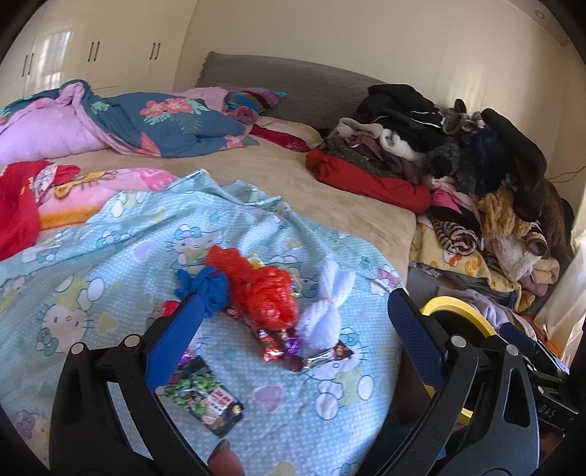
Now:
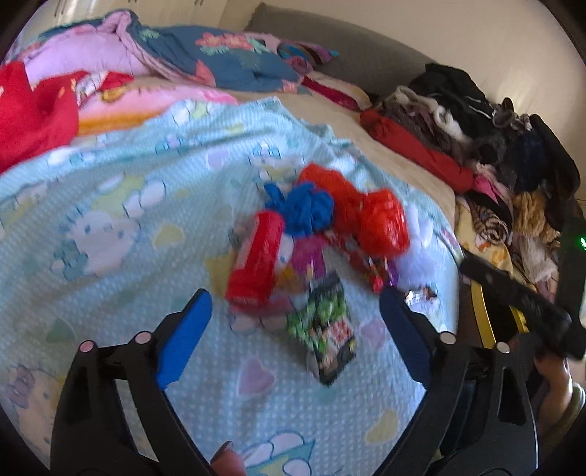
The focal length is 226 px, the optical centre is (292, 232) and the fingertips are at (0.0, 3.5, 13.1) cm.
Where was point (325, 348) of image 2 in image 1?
[204, 410]
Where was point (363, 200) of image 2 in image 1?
[251, 279]
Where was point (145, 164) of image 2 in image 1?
[89, 262]
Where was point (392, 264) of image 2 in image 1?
[289, 332]
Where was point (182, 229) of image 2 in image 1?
[115, 317]
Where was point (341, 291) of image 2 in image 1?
[210, 372]
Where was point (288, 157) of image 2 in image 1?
[207, 235]
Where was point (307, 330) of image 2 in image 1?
[184, 398]
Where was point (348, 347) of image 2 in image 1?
[232, 410]
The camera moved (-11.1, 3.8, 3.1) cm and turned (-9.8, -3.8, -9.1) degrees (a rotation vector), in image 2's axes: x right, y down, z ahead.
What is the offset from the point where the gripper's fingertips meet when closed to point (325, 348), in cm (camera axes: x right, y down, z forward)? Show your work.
In image 1: (204, 410)
Lens distortion: too large to triangulate
Depth by eye: about 13.9 cm
Right of the camera: about 2.2 cm
Down from the camera: about 7.9 cm
Offset = (right, down, depth) - fingertips = (2.2, 7.9, 13.9) - (0.0, 3.5, 13.1) = (2.2, 4.4, 0.8) cm
Is that point where the fingertips would close? no
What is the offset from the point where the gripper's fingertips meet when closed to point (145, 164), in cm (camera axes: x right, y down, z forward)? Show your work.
In image 1: (89, 262)
Lens distortion: too large to triangulate
Depth by eye: about 22.4 cm
Right of the camera: about -18.0 cm
Down from the camera: about -8.3 cm
Offset = (right, down, depth) - fingertips = (-18.0, -8.3, 22.4) - (0.0, 3.5, 13.1) = (-18.0, -11.8, 9.3) cm
Is that point where the fingertips would close? no
